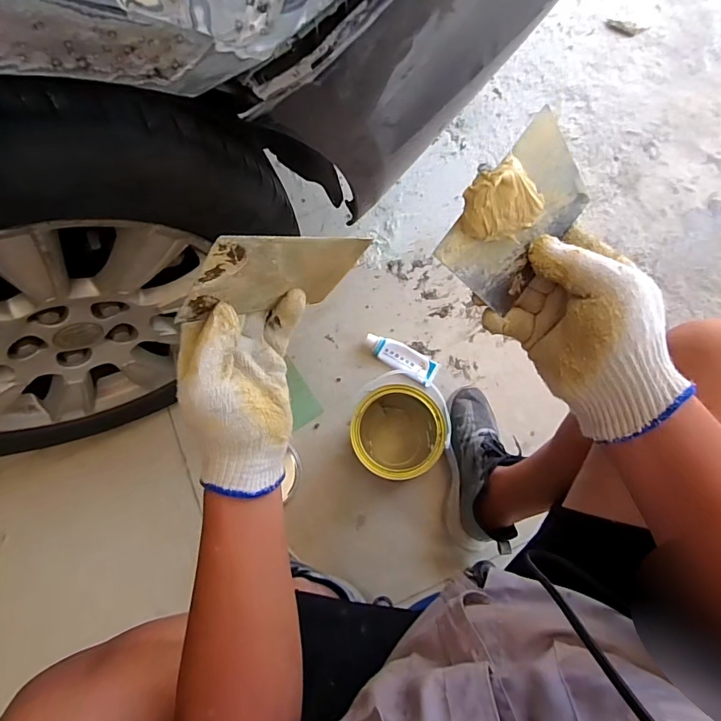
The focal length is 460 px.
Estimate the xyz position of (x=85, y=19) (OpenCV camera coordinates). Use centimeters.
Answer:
(-16.3, -20.3, 27.2)

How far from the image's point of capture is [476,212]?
0.970 ft

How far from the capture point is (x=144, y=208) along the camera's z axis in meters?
0.457

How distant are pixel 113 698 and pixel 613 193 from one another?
3.931ft

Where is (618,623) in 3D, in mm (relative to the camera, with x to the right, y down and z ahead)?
(229, 234, 407)

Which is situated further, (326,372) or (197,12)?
(326,372)

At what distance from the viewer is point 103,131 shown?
15.33 inches

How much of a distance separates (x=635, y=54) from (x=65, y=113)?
52.10 inches

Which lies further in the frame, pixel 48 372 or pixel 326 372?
pixel 326 372

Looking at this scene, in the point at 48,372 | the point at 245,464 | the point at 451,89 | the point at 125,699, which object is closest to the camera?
the point at 245,464

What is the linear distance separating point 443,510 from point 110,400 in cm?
62.7

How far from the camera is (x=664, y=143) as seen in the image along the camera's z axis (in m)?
1.067

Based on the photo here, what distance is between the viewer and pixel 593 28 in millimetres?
1140

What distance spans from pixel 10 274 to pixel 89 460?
1.894 ft

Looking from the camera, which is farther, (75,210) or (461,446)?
(461,446)

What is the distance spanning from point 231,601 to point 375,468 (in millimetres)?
413

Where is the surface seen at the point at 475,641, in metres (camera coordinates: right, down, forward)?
(0.090, 0.221, 0.360)

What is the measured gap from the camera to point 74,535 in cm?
91.4

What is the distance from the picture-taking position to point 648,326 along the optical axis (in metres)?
0.291

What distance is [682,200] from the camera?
1.019 m

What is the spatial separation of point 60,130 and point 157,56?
13.1cm

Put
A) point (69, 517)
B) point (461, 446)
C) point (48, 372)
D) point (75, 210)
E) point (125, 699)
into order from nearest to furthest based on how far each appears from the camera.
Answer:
point (125, 699), point (75, 210), point (48, 372), point (461, 446), point (69, 517)

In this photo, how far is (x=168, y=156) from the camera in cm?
43.8
